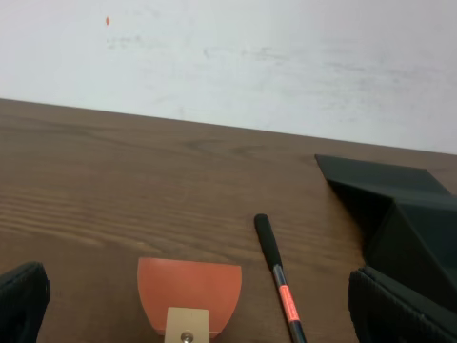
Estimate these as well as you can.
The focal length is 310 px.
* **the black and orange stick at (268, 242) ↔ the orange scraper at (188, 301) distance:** 123 mm
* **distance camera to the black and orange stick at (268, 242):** 343 mm
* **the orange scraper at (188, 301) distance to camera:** 261 mm
